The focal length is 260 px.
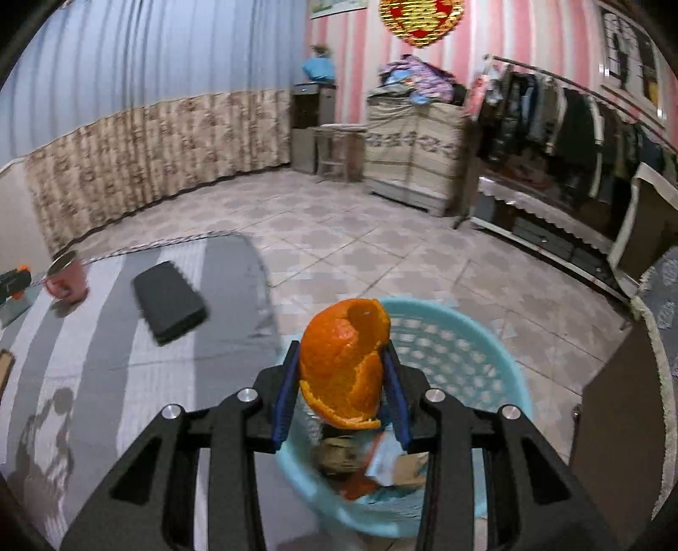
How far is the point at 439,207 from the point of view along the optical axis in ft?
5.888

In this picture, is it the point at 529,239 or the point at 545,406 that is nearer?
the point at 545,406

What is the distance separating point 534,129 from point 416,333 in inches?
60.66

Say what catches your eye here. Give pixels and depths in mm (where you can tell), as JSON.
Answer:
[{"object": "brown cabinet", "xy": [614, 416]}, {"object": "light blue plastic basket", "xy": [461, 352], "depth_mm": 279}, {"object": "clothes rack", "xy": [593, 123]}]

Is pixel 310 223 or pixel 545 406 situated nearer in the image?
pixel 545 406

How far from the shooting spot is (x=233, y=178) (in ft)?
8.093

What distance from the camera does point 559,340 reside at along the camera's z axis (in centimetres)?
86.9

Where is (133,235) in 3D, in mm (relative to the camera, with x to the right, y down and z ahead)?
(-1498, -310, 1442)

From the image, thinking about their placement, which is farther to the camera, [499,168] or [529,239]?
[529,239]

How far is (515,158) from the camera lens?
1527mm

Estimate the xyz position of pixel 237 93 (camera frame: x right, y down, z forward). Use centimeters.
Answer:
(-100.6, -183.0, 195.1)

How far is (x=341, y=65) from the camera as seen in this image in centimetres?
205.9

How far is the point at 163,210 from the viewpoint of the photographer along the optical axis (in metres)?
1.801

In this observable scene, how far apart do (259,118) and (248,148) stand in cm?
35.2

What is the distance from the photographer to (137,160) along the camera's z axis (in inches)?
60.95

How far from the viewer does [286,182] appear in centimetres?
235.6

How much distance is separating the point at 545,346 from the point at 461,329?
3.203 feet

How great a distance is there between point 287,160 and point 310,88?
914mm
